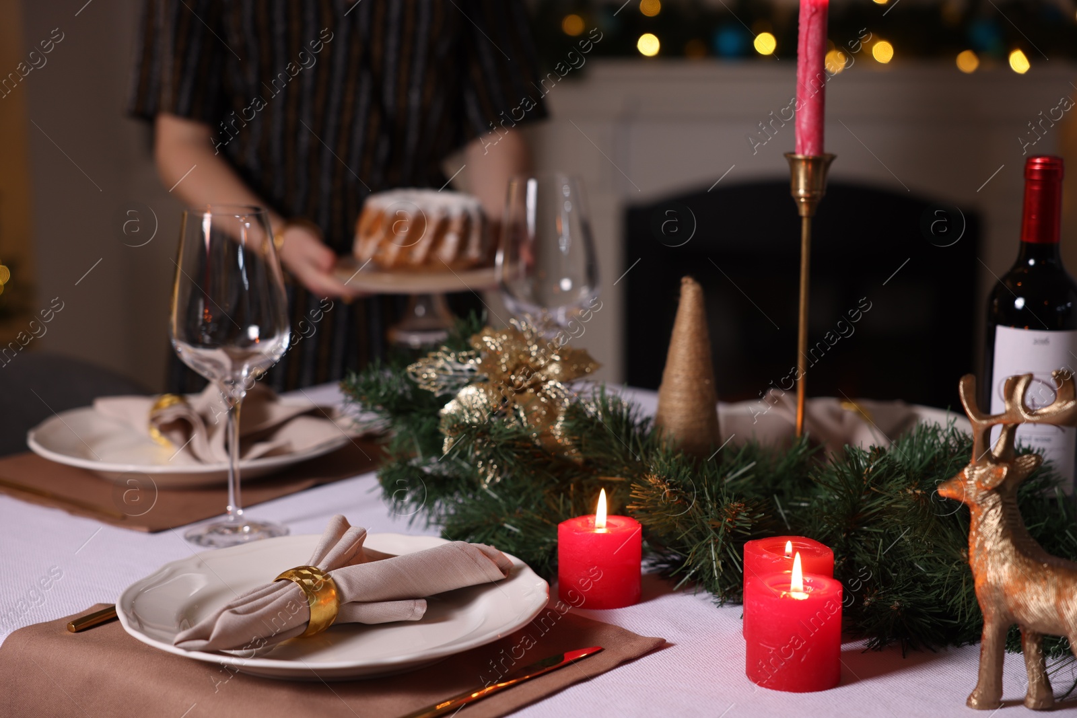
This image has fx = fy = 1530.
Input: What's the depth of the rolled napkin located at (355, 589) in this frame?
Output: 98.1 cm
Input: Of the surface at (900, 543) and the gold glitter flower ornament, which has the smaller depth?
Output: the surface at (900, 543)
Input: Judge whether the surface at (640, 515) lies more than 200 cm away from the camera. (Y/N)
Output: N
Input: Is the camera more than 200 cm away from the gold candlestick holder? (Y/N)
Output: N
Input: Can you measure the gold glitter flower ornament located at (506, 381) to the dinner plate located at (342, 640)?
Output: 31.5 cm
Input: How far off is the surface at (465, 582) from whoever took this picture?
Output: 101.2 cm
